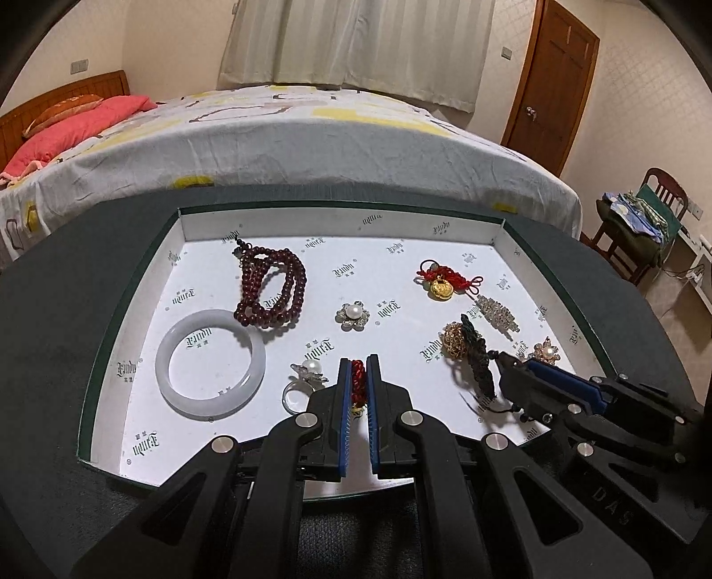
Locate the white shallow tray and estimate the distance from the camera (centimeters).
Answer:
(337, 222), 23.3 centimeters

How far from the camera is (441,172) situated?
1.341 ft

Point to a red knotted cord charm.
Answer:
(358,379)

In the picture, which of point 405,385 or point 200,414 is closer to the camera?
point 200,414

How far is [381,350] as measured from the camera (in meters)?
0.164

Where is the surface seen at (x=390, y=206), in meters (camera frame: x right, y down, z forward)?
(0.028, -0.082, 0.236)

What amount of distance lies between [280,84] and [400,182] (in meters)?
1.473

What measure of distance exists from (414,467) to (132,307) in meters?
0.174

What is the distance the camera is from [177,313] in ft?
0.516

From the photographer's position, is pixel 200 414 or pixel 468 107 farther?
pixel 468 107

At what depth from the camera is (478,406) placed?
144mm

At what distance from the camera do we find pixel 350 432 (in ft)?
0.415

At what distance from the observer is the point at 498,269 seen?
24.9cm

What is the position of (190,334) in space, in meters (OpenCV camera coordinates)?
(-0.107, 0.023, 0.148)

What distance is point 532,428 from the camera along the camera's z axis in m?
0.134

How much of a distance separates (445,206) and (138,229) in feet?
1.369

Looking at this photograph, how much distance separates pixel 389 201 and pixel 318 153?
137 millimetres

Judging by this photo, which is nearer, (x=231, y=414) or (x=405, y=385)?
(x=231, y=414)

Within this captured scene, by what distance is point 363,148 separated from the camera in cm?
37.6
